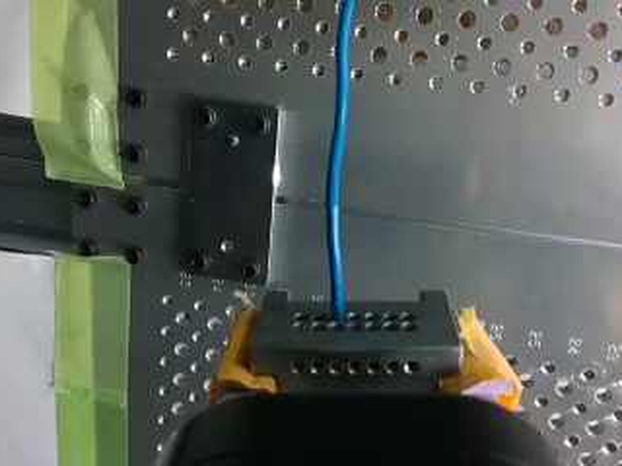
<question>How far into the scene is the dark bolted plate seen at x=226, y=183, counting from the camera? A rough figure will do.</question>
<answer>0.32 m</answer>
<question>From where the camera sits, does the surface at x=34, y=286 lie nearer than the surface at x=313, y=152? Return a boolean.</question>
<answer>False</answer>
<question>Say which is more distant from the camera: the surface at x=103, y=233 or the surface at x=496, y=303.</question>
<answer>The surface at x=103, y=233</answer>
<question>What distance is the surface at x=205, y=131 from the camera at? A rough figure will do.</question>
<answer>0.32 m</answer>
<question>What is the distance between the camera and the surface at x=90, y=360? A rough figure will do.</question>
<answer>0.38 m</answer>
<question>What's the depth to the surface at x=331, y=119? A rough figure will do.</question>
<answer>0.31 m</answer>
